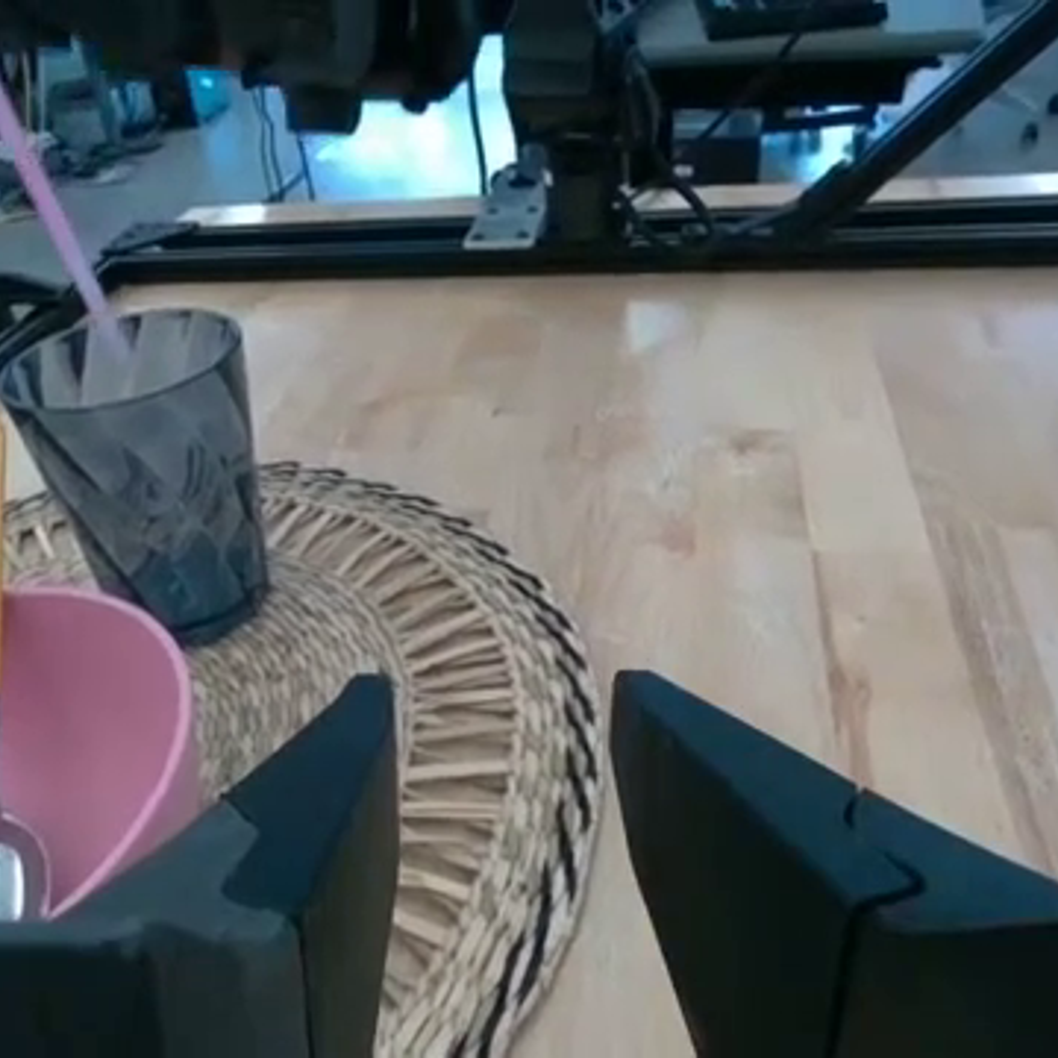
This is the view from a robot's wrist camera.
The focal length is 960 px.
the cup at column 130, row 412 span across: 75 millimetres.
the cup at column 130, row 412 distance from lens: 320 millimetres.
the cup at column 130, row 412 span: 130 millimetres.
